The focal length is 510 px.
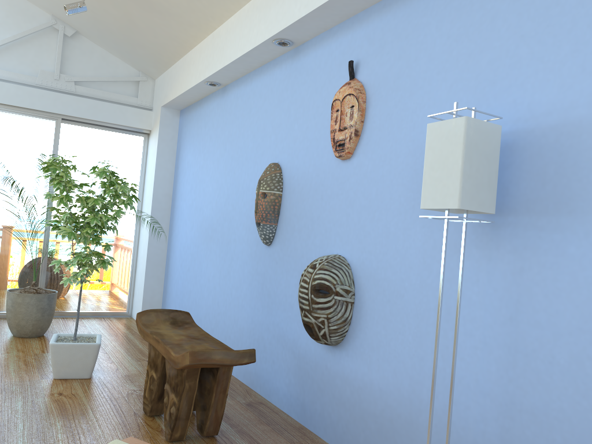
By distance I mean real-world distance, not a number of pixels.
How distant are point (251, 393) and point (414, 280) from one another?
1587 millimetres

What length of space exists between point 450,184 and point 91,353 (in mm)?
2538

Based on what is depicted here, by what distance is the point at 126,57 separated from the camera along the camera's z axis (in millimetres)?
5242

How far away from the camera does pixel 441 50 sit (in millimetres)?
2126

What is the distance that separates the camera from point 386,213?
2333 millimetres

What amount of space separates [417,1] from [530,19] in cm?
64

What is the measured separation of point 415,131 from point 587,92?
0.75 metres

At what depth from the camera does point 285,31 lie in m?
2.99

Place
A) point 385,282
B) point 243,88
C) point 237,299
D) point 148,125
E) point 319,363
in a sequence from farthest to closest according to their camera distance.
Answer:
point 148,125, point 243,88, point 237,299, point 319,363, point 385,282

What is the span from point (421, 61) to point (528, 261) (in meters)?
1.01

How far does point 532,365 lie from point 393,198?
920mm

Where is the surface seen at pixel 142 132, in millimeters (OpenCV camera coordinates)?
(-1646, -958, 5499)

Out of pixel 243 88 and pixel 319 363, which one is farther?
pixel 243 88

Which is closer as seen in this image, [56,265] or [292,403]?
[292,403]

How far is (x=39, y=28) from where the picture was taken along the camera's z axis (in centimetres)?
493

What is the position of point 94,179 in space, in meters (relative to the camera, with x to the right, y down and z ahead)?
(-2.08, -0.44, 5.29)

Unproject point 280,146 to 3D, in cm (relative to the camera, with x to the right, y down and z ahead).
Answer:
(-10, -48, 329)

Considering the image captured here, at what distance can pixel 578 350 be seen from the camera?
1.52 meters

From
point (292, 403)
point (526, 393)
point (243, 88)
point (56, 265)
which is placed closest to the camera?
point (526, 393)

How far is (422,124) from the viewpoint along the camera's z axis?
218 cm

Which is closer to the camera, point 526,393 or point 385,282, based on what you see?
point 526,393

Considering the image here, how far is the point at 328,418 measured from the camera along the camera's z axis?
2.58m

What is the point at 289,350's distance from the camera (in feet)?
9.74
